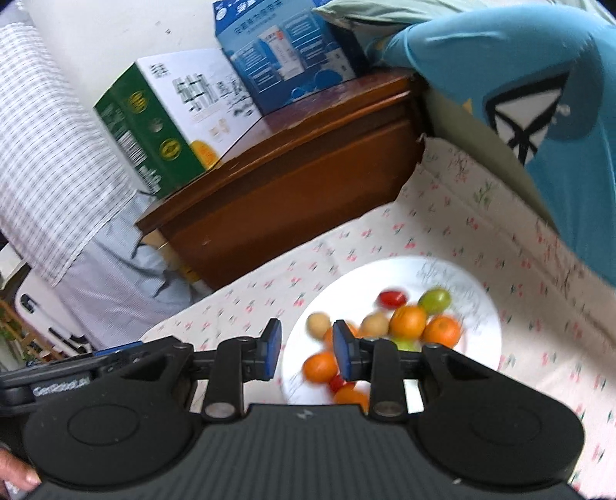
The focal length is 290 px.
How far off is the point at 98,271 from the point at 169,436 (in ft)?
2.296

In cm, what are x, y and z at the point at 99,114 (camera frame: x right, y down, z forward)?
(-30.9, -21.8, 30.8)

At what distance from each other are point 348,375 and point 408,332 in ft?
0.473

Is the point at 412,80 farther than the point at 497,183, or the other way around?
the point at 412,80

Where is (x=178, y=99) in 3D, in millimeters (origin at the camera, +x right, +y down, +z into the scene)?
(-182, -228, 337)

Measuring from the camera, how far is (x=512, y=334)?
0.192 meters

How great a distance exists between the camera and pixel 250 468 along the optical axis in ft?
0.130

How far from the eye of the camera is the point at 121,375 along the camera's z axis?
6.3 centimetres

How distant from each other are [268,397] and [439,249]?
0.249m

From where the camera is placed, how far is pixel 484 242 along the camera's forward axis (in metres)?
0.253

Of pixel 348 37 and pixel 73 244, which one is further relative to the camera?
pixel 73 244

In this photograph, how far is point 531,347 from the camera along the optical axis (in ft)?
0.568

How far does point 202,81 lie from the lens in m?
0.403

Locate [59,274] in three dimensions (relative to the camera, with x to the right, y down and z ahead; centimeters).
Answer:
(-61.8, 4.0, 52.4)

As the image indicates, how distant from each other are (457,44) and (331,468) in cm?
27.7

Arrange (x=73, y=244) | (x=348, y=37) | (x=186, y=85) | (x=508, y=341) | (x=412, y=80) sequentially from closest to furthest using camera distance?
(x=508, y=341)
(x=412, y=80)
(x=186, y=85)
(x=348, y=37)
(x=73, y=244)

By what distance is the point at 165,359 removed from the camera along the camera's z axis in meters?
0.079

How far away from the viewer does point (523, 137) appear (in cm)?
14.6

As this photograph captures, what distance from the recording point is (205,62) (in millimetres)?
421

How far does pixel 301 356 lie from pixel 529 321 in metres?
0.222

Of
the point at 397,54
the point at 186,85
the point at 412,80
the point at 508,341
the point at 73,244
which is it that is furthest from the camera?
the point at 73,244

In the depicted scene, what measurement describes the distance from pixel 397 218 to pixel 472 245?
12.4cm

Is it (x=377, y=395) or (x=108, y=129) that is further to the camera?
(x=108, y=129)
